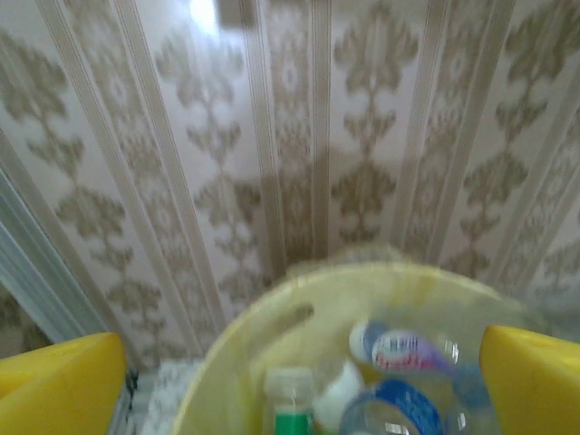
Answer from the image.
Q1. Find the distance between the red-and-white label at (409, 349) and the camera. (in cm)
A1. It's 24.8 cm away.

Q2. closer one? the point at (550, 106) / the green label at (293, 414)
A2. Going with the green label at (293, 414).

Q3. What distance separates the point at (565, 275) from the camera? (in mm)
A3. 478 mm.

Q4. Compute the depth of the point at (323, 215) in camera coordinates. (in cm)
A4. It's 38.7 cm away.

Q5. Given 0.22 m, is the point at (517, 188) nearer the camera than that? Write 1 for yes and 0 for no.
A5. 0

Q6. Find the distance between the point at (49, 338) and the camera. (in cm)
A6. Estimated at 41.4 cm.

